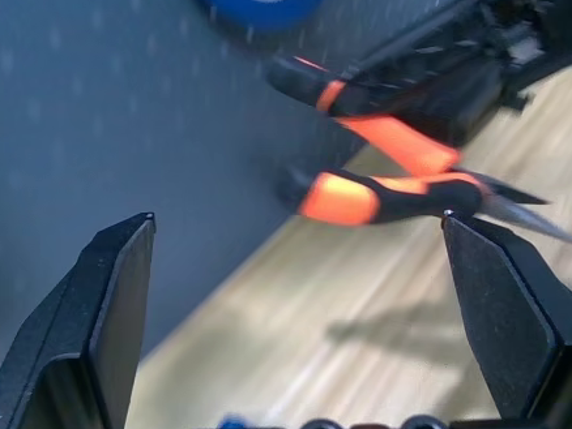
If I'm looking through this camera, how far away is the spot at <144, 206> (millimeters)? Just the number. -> 291
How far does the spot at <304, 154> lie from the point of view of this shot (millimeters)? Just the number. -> 397
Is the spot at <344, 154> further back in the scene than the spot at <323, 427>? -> Yes.
